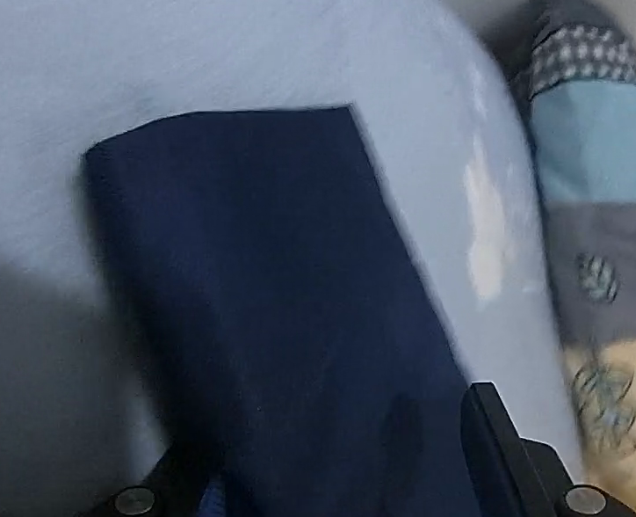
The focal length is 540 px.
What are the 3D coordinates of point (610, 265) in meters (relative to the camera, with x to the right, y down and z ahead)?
(0.282, 0.007, 0.472)

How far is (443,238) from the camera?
0.812 ft

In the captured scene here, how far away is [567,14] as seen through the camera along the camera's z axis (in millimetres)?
493

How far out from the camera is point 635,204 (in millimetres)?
472

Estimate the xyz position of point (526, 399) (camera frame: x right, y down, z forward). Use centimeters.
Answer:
(14.2, 9.8, 34.4)

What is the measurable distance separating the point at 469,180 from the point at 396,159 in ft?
0.363

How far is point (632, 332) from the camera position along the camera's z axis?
467 millimetres

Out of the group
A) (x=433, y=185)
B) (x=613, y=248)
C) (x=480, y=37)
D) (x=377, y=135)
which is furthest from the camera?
(x=480, y=37)

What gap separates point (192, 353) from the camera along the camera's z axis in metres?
0.096

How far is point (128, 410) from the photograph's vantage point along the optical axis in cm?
8.9

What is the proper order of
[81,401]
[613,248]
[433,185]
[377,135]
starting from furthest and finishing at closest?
[613,248]
[433,185]
[377,135]
[81,401]

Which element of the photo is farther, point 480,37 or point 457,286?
point 480,37

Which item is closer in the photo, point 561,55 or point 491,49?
point 561,55

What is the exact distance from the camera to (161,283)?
0.307ft

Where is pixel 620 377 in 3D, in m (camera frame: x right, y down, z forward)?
(0.298, 0.119, 0.468)

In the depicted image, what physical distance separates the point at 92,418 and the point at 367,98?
156 millimetres

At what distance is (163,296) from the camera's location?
0.094 meters

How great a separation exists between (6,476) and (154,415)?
32 mm

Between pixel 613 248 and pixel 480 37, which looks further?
pixel 480 37

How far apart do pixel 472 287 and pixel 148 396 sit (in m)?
0.216

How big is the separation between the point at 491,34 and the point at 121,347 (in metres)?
0.595

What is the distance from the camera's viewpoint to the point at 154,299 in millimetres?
94
